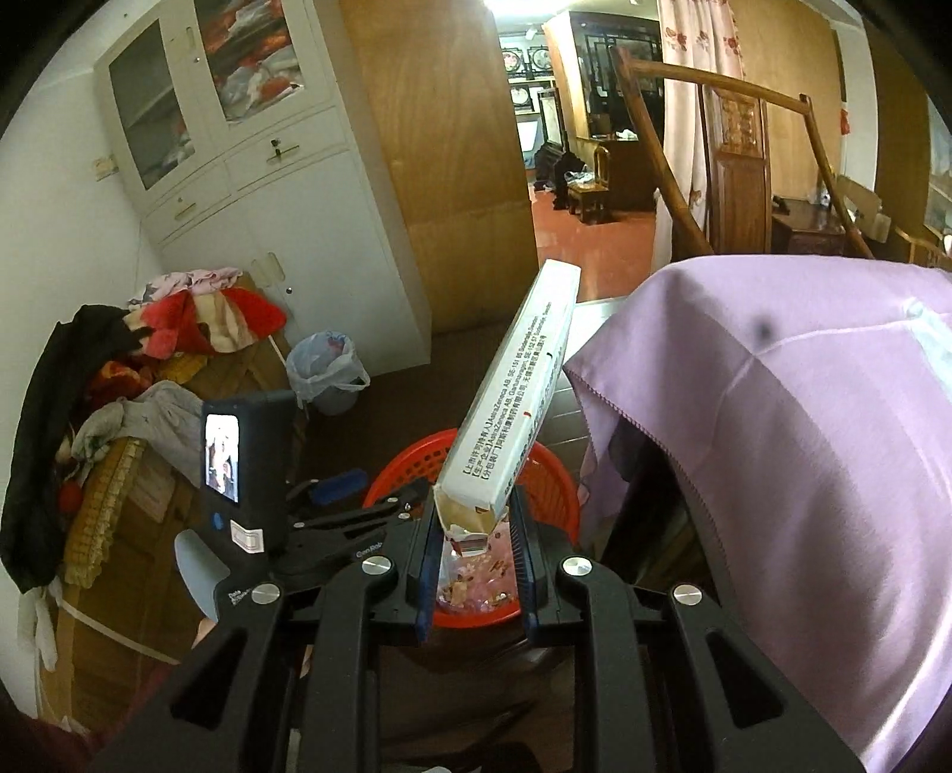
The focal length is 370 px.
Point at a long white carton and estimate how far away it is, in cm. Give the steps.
Position in the image: (500, 427)
Edge pixels: (478, 391), (541, 420)
Size in the image = sqrt((541 - 478)^2 + (420 - 391)^2) = 69 px
True size: about 2.2 cm
Distance = focal length * true size / size in the image = 370 * 2.2 / 69 = 11.8 cm
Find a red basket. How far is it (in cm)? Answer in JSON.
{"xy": [547, 481], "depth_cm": 36.4}
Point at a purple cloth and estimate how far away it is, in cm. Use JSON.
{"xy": [788, 385], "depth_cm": 11.6}
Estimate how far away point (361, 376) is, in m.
1.22
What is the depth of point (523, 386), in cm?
12.0
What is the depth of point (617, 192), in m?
2.60
